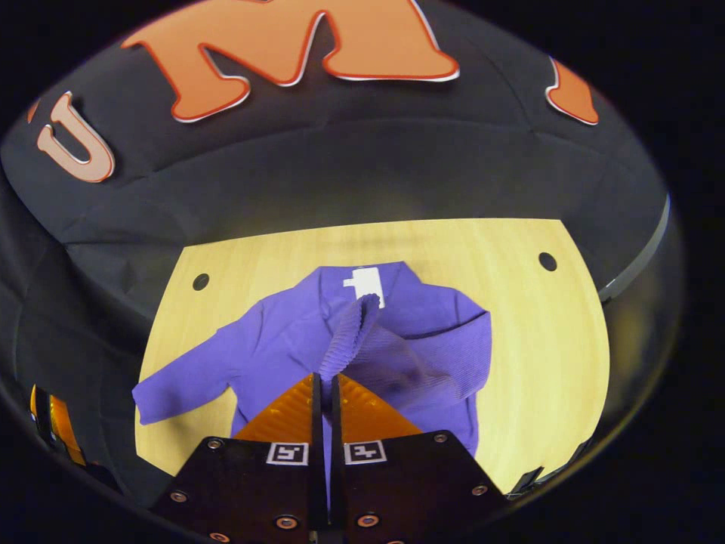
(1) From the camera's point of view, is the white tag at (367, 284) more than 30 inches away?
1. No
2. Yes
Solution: 1
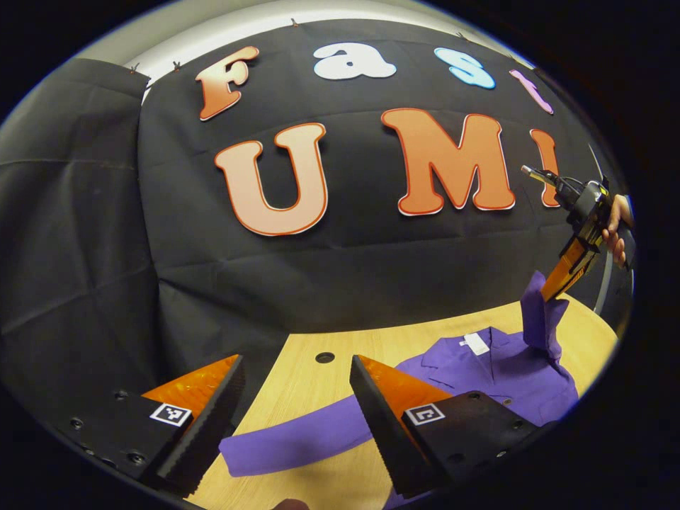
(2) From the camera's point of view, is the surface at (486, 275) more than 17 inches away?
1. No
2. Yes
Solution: 2
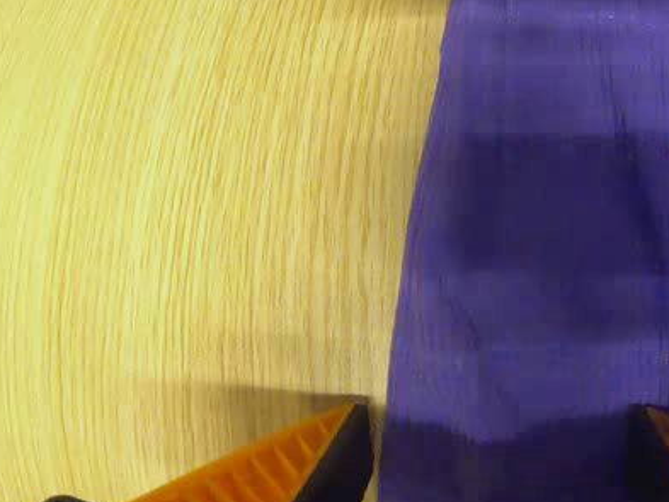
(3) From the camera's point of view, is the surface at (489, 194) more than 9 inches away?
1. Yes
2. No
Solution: 2
